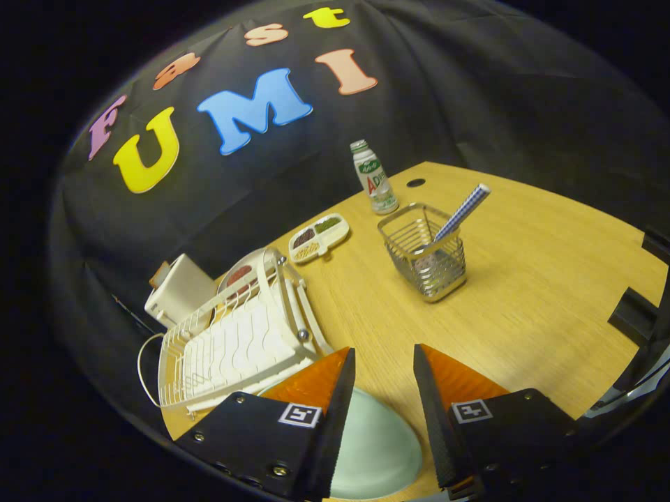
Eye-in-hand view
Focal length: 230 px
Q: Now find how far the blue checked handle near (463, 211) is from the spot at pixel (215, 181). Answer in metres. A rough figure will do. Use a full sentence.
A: The spot at pixel (215, 181) and the blue checked handle near (463, 211) are 0.76 m apart.
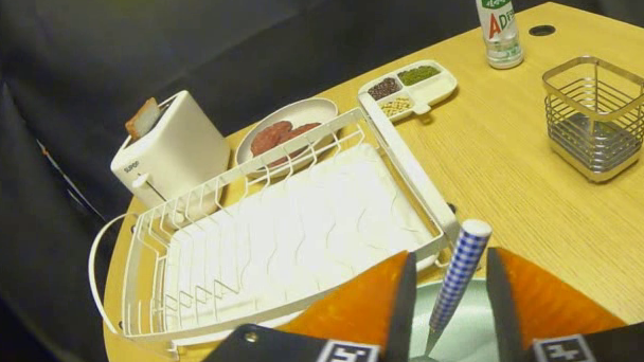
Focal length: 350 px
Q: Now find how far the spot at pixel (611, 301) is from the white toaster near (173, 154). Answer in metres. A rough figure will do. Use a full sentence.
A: The white toaster near (173, 154) and the spot at pixel (611, 301) are 0.56 m apart.
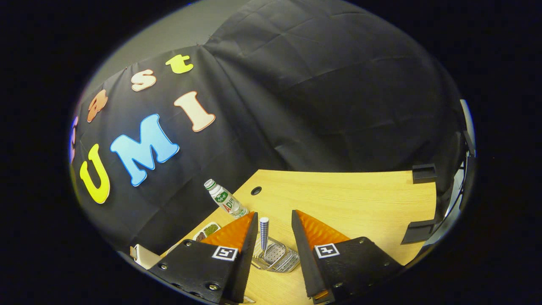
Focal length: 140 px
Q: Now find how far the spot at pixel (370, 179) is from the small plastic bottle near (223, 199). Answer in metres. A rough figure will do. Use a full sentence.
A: The small plastic bottle near (223, 199) and the spot at pixel (370, 179) are 0.45 m apart.
